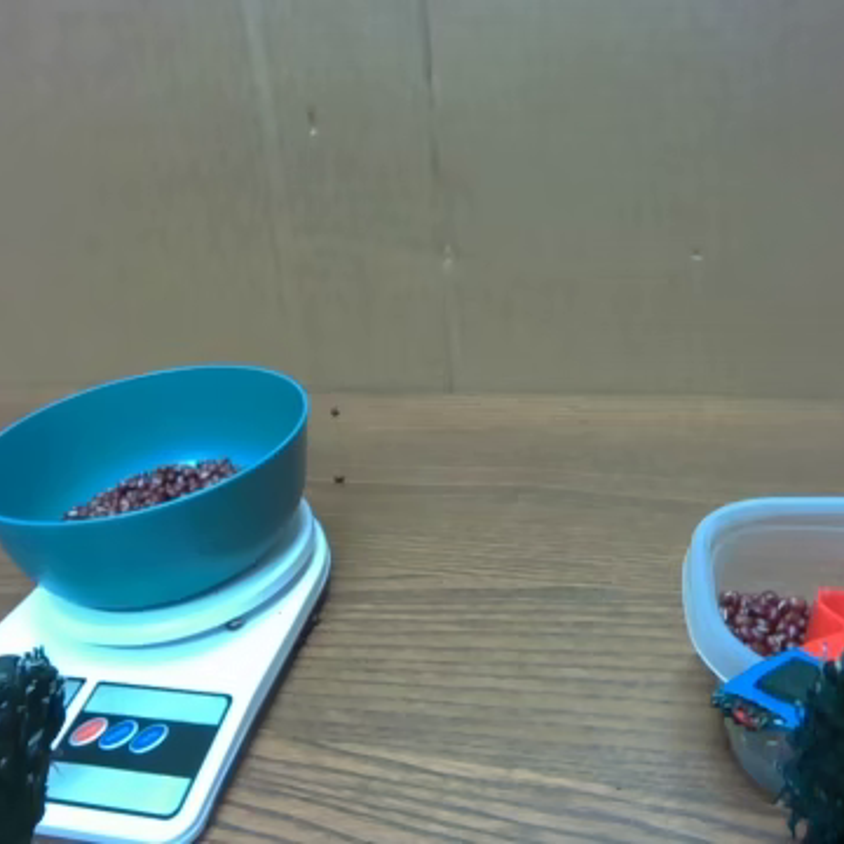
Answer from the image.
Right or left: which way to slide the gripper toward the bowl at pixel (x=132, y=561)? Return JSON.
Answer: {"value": "left"}
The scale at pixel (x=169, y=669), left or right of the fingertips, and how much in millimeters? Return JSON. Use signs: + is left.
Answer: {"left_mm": 121}
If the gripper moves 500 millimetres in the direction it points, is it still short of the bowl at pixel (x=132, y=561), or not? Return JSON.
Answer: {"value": false}
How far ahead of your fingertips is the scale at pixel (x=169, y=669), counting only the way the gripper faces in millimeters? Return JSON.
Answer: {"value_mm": 190}
